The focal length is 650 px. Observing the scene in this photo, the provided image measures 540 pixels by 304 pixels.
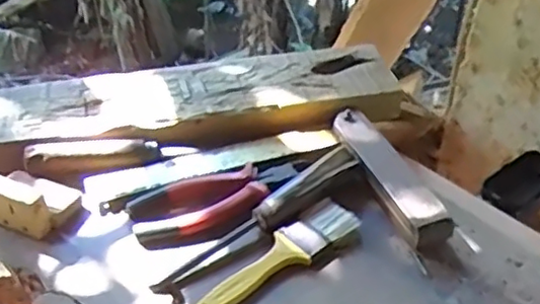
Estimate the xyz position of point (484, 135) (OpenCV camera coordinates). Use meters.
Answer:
(0.302, -0.024, 0.909)

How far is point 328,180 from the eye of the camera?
0.630 meters

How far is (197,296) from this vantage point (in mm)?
554

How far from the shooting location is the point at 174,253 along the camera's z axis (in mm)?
588

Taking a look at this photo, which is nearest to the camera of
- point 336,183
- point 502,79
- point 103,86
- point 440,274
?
point 440,274

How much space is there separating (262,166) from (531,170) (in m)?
0.353

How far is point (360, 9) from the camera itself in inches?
39.23

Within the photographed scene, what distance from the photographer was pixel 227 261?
1.909ft

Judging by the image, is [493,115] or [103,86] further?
[493,115]

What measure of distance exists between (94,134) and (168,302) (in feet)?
0.732

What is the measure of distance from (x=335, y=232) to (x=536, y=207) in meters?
0.300

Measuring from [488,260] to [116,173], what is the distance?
0.369 metres

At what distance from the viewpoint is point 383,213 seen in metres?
0.636

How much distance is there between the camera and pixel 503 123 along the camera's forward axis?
871 millimetres

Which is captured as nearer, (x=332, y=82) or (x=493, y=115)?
(x=332, y=82)

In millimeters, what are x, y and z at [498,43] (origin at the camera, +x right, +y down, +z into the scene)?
(287, -136, 808)

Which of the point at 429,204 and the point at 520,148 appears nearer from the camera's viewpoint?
the point at 429,204

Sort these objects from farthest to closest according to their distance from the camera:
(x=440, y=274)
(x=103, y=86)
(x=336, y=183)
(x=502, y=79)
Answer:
(x=502, y=79) → (x=103, y=86) → (x=336, y=183) → (x=440, y=274)

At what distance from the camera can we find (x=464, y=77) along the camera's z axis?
2.860 ft

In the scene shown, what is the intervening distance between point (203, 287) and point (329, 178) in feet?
0.536

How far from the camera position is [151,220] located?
61.2 cm

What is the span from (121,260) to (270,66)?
0.306m

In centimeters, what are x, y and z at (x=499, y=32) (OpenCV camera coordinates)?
(28.5, -14.8, 80.1)
